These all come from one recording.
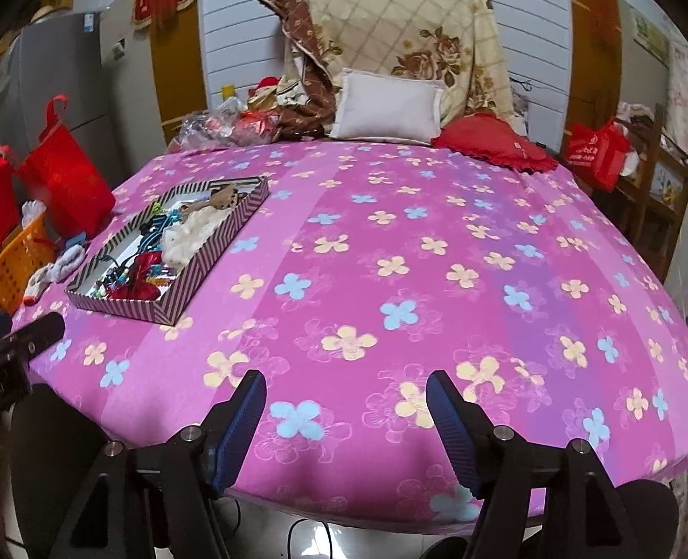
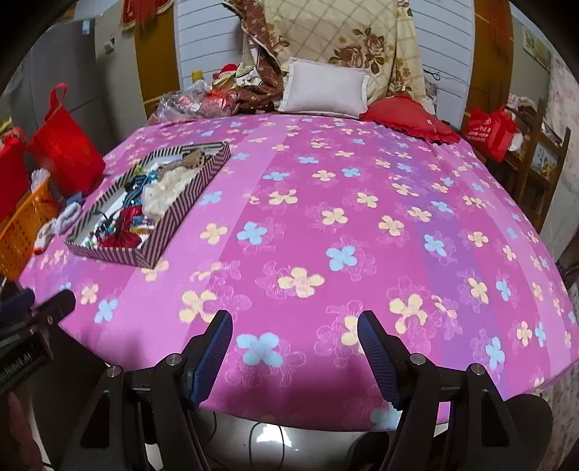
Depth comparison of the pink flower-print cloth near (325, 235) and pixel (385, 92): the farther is pixel (385, 92).
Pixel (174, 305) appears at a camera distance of 0.212 metres.
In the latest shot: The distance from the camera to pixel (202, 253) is 0.262 metres.
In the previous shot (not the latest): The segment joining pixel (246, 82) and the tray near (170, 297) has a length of 1.322 metres.
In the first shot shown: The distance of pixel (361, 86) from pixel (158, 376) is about 1.197 metres.
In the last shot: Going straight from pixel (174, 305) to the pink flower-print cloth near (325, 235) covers 0.199 metres.
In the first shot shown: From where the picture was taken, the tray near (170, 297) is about 0.258 metres away.
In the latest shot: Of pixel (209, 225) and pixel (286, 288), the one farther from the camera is pixel (209, 225).
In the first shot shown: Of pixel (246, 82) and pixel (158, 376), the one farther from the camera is pixel (246, 82).
